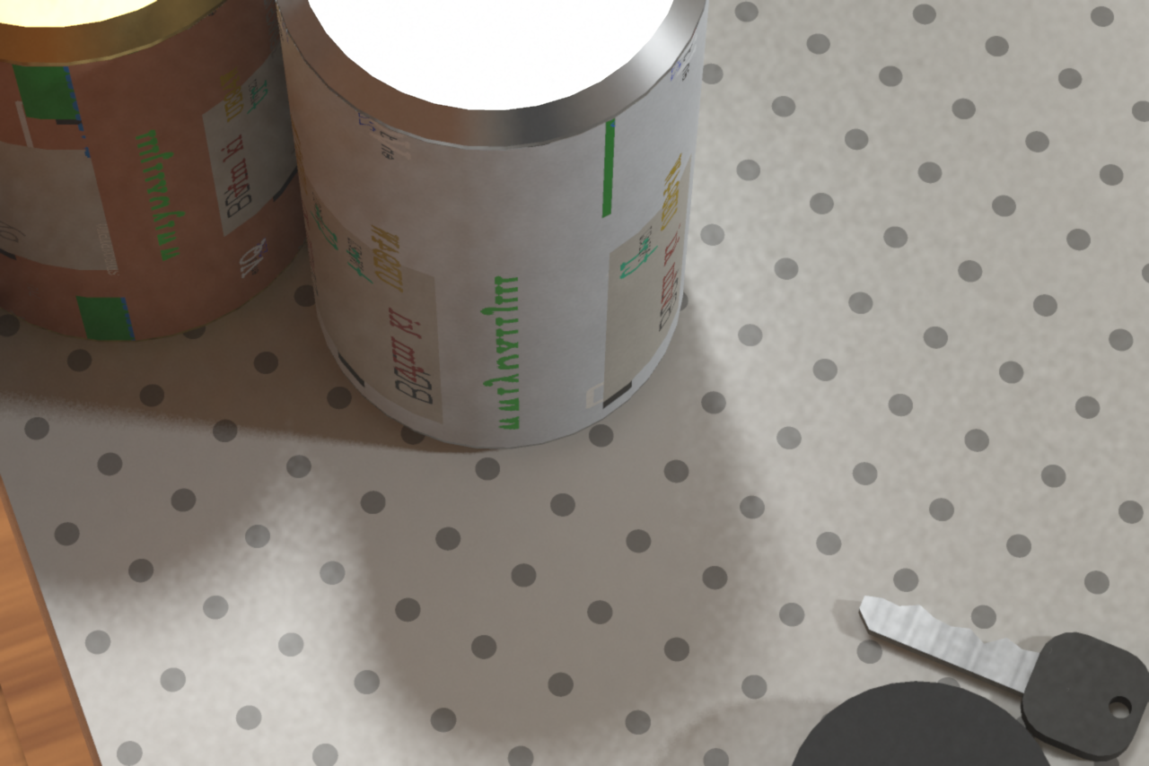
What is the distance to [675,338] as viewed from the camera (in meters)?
0.639

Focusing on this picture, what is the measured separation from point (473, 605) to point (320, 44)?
0.426 ft

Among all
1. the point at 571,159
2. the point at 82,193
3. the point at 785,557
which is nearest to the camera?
the point at 571,159

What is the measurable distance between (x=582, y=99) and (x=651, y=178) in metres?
0.037

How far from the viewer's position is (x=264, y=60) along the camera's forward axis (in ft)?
1.877

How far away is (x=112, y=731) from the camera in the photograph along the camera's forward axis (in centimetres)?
60.8

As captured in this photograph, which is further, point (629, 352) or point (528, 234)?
point (629, 352)

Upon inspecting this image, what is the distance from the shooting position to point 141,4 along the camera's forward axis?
54.0cm

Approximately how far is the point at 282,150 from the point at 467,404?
0.175 feet

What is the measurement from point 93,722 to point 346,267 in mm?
93

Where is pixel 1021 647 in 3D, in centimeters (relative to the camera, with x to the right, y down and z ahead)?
(7.7, 4.6, 61.6)

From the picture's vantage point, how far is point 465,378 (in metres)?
0.599

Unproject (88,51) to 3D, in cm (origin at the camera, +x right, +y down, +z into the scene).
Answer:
(-7.4, -5.0, 54.0)

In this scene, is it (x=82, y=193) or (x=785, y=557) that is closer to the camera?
(x=82, y=193)

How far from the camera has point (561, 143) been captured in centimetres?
52.4

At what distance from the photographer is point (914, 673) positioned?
61.4 centimetres

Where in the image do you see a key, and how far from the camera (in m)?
(1043, 680), 0.610 m

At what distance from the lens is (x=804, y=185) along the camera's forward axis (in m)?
0.652
